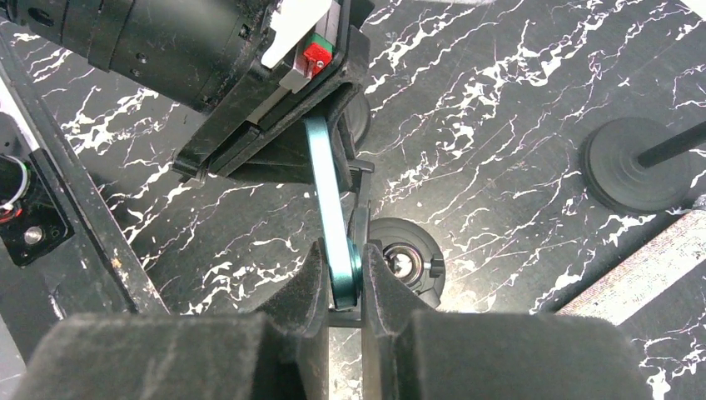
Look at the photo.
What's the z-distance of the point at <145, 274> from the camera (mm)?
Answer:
The camera is 401 millimeters from the point at <145, 274>.
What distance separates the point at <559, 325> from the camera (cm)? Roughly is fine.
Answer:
Maybe 3 centimeters.
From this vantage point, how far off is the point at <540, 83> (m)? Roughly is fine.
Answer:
0.42 meters from the camera.
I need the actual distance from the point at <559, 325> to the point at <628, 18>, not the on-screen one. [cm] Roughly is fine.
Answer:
About 56 centimeters apart.
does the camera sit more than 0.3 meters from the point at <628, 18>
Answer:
Yes
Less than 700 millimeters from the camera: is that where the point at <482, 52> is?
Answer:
Yes
